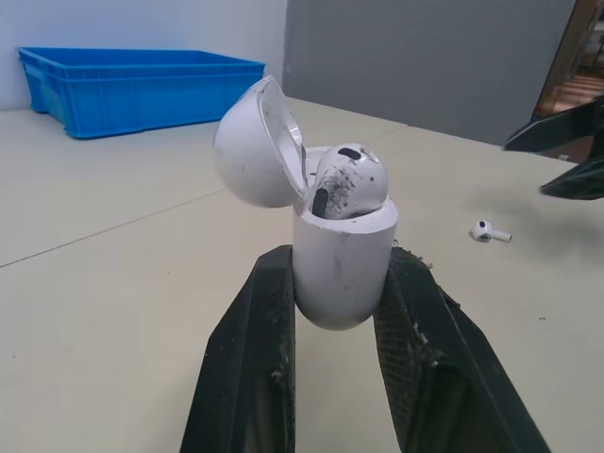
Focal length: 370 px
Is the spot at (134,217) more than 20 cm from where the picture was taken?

yes

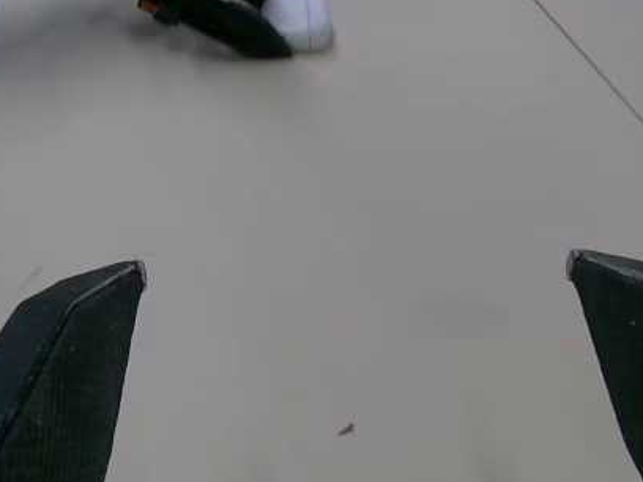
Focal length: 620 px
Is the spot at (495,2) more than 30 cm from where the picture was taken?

yes

